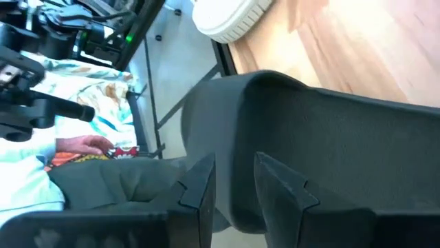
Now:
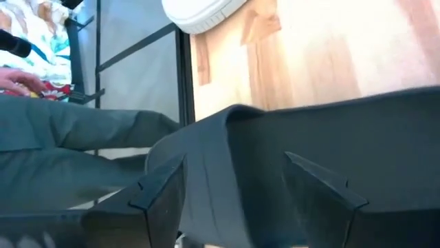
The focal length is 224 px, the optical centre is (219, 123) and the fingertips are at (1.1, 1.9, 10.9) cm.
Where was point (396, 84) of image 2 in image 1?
out of view
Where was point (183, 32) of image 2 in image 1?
[221, 43]
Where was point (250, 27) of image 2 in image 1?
[296, 10]
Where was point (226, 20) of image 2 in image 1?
[265, 13]
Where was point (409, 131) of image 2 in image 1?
out of view
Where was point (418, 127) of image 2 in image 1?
out of view
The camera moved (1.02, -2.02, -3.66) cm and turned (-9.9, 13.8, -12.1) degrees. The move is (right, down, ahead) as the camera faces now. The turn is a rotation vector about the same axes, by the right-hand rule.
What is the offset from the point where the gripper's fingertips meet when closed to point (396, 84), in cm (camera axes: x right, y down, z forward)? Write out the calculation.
In image 1: out of view, so can't triangulate
Estimated depth ≈ 13.8 cm
Right of the camera = (x - centre x) · depth / focal length = (396 - 219) · 13.8 / 224 = 10.9 cm
Down from the camera = (y - centre y) · depth / focal length = (84 - 123) · 13.8 / 224 = -2.4 cm
From the fingertips = (right, down, depth) - fingertips = (10.9, -2.4, 13.8) - (1.1, 1.9, 10.9) = (9.8, -4.3, 2.9) cm
Between the fingers? no
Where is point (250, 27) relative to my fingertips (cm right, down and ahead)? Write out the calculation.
In image 1: (296, 10)
Lens distortion: small
With the camera's turn undone = (296, 10) rotated by (9.9, -13.8, 12.1) degrees = (271, -19)
Shift in y = -19 - 27 = -46 px
Pixels from centre = -19 - 123 = -142 px
Depth = (focal length · move down - pixels from centre · move ahead) / shift = (224 · (-2.02) - (-142) · (-3.66)) / (-46) = (-452.48 - 519.72) / (-46) = -972.2 / (-46) = 21.1 cm
Right of the camera = (x - centre x) · depth / focal length = (250 - 219) · 21.1 / 224 = 2.9 cm
Down from the camera = (y - centre y) · depth / focal length = (27 - 123) · 21.1 / 224 = -9.0 cm
From the fingertips = (right, down, depth) - fingertips = (2.9, -9.0, 21.1) - (1.1, 1.9, 10.9) = (1.8, -10.9, 10.2) cm
Between the fingers? no
